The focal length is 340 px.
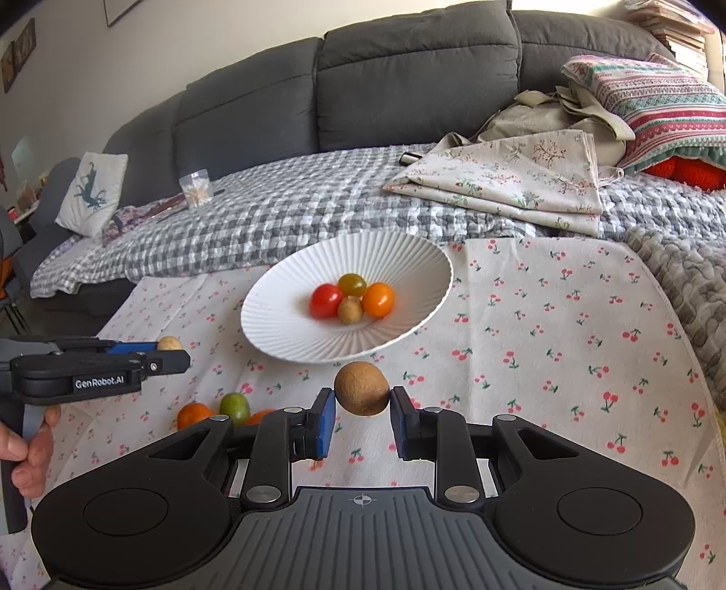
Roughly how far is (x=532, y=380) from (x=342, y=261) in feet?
0.842

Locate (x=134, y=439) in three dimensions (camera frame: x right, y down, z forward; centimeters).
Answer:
(-23.4, 12.9, 27.0)

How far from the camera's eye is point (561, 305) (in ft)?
0.928

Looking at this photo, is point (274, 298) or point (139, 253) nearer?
point (274, 298)

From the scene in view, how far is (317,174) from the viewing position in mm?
668

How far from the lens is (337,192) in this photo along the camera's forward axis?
51.6cm

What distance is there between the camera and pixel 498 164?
0.490 meters

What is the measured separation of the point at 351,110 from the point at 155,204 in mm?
756

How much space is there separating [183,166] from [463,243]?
1.120 meters

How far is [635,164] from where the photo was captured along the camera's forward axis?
0.377m

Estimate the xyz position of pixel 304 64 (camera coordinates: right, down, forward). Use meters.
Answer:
(-0.186, -0.772, 0.832)

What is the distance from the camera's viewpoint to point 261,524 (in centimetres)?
4.8

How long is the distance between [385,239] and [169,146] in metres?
1.137

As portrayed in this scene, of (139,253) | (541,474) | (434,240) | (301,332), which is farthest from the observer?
(139,253)

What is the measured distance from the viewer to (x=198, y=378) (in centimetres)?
32.4

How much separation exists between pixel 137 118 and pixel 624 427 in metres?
1.780

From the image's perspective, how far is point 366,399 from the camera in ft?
0.442

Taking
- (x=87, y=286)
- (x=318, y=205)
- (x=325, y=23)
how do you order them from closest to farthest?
1. (x=318, y=205)
2. (x=87, y=286)
3. (x=325, y=23)

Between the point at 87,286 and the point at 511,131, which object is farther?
the point at 87,286

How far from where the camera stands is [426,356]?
11.38 inches

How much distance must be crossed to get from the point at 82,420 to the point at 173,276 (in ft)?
1.054

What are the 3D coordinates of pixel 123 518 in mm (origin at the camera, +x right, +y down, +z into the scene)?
(-43, 37, 41)

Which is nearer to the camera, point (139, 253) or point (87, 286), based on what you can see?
point (139, 253)
